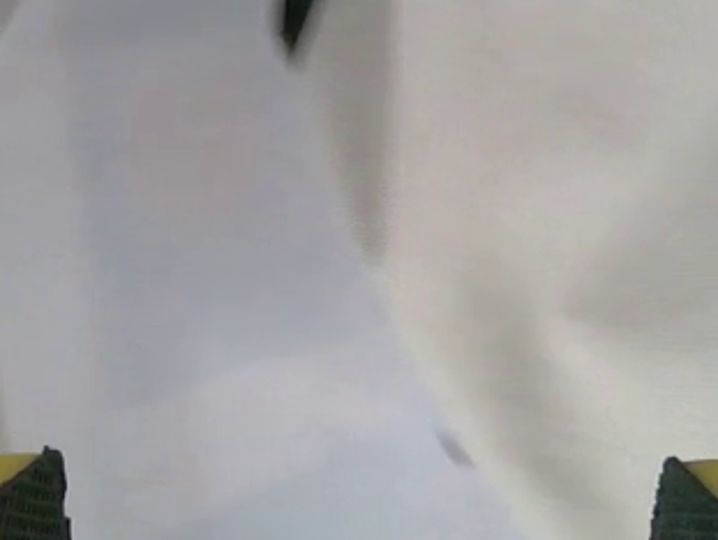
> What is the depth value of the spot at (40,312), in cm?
It's 53.9 cm away.
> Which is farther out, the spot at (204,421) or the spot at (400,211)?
Looks like the spot at (204,421).
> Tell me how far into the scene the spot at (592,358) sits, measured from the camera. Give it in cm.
Its depth is about 20.5 cm.
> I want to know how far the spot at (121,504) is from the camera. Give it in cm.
Approximately 51.0 cm.
